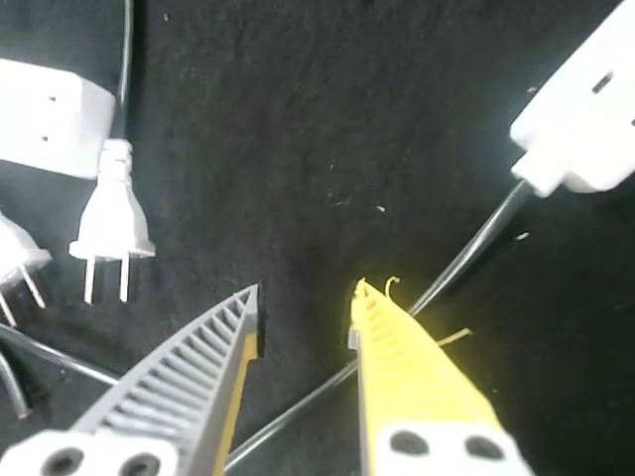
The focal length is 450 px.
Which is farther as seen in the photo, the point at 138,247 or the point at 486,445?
the point at 138,247

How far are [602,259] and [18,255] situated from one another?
178mm

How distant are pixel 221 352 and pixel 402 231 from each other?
0.213 feet

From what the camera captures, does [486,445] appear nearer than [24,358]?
Yes

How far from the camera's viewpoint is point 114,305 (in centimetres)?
15.4

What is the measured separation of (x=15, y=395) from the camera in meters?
0.15

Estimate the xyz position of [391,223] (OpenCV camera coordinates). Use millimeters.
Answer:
(26, -2, 136)

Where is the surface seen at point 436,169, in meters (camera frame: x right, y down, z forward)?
(0.038, -0.018, 0.133)

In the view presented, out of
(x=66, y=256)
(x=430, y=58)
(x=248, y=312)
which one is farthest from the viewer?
(x=66, y=256)

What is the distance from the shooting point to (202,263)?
14.8 cm

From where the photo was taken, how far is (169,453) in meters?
0.07

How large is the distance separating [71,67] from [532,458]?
192mm

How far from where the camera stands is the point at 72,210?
0.16 meters

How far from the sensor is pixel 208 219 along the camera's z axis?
0.15 m

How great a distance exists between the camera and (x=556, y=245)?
0.414 ft

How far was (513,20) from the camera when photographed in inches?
5.14

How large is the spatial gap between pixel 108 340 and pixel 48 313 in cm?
2.5
